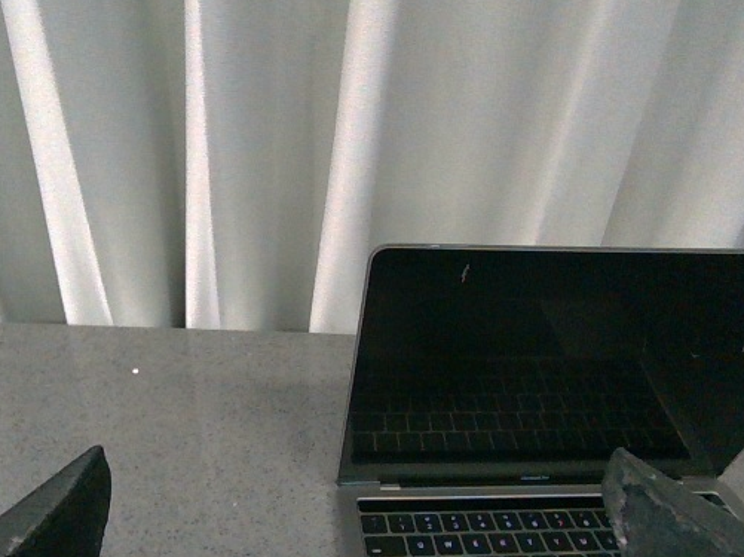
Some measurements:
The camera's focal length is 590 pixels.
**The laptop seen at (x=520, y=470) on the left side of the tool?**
No

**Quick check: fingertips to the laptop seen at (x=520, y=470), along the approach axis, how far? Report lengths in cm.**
25.2 cm

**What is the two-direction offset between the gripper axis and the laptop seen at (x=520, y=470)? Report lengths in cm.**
Right: 15.6 cm; down: 22.7 cm

